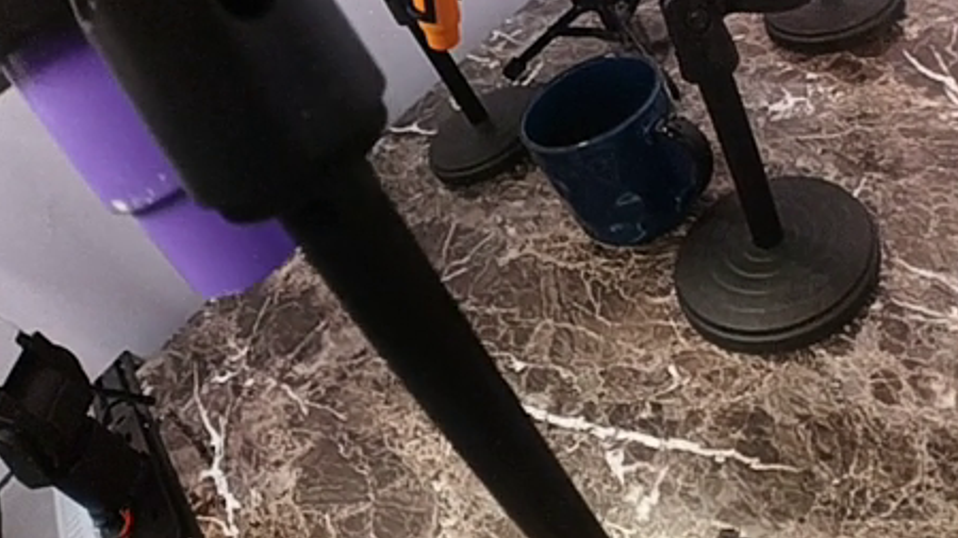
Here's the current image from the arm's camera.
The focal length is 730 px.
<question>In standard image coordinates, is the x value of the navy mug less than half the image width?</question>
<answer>No</answer>
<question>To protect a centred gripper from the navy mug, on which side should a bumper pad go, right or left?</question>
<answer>Right</answer>
